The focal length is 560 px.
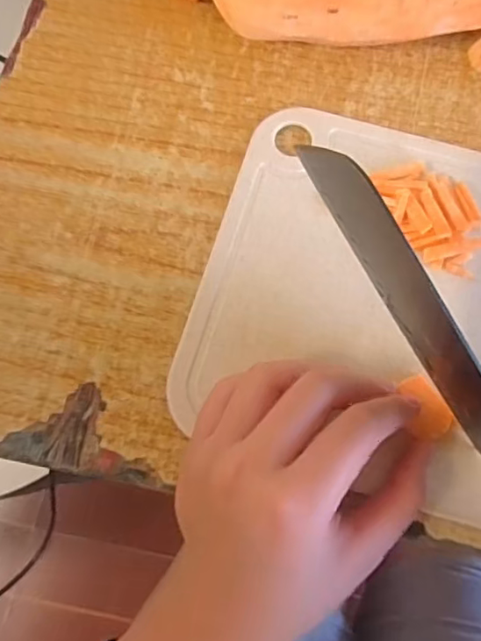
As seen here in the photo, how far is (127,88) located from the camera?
0.292m

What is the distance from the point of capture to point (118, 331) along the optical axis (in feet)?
0.893

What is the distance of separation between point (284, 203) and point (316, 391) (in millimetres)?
102

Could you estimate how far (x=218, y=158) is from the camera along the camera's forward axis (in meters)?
0.285

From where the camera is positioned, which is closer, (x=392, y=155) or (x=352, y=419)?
(x=352, y=419)

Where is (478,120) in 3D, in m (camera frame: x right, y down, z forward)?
(0.128, -0.107, 0.279)

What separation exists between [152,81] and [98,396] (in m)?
0.166

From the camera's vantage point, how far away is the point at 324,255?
271 millimetres

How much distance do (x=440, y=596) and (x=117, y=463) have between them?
292mm

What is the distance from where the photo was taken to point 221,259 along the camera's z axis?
0.272 m

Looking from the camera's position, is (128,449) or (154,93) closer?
(128,449)

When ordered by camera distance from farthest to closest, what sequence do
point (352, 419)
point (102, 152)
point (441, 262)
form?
point (102, 152), point (441, 262), point (352, 419)

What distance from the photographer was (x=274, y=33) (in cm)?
27.2

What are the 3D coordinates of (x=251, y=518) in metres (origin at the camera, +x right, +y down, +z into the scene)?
(0.005, 0.070, 0.210)

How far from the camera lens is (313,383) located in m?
0.223

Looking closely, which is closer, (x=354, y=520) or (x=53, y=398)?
(x=354, y=520)

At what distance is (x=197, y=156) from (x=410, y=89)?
0.121 m

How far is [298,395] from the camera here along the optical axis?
0.222 m

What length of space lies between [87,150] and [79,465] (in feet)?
0.504

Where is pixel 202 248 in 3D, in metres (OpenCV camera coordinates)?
(-0.019, -0.036, 0.277)

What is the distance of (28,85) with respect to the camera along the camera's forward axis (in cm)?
29.4

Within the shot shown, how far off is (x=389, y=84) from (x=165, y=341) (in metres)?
0.181

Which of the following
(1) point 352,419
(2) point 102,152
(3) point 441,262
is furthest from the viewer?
(2) point 102,152
